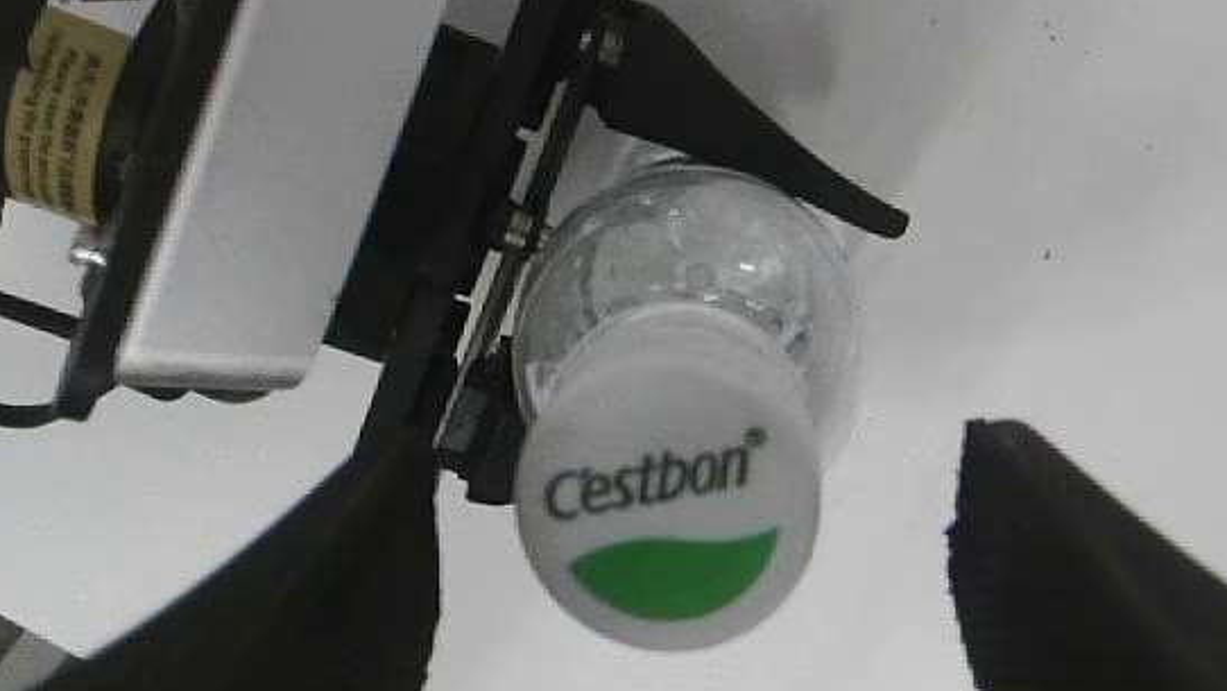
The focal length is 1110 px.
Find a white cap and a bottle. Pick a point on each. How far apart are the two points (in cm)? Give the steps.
White cap: pixel (671, 458), depth ≈ 10.9 cm
Bottle: pixel (687, 311), depth ≈ 12.6 cm
Offset across the image ≈ 1.4 cm
Depth offset = 12.6 - 10.9 = 1.7 cm
Distance = √(offset across the image² + depth offset²) = √(1.4² + 1.7²) = 2.2 cm
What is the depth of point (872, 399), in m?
0.289
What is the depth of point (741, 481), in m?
0.108
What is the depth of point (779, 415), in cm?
11.1
